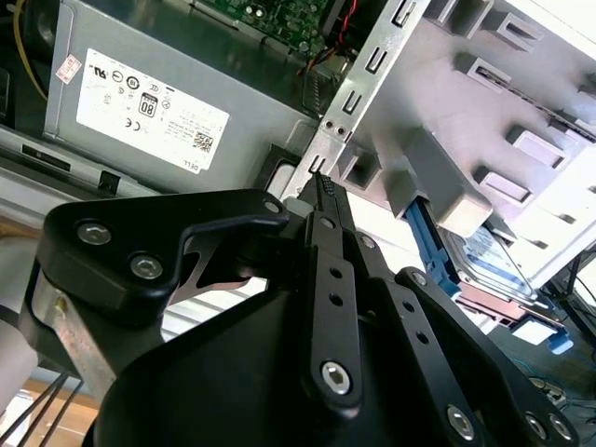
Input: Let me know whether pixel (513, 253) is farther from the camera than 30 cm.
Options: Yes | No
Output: Yes
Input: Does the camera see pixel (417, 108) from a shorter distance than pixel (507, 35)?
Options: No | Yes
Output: No
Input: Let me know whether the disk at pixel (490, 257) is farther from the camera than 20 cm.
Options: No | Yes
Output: Yes
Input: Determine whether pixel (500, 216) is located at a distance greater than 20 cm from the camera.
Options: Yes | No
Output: Yes
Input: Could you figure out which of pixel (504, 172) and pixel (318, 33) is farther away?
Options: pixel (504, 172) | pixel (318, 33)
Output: pixel (504, 172)
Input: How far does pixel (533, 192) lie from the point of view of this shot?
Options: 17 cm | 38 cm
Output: 38 cm
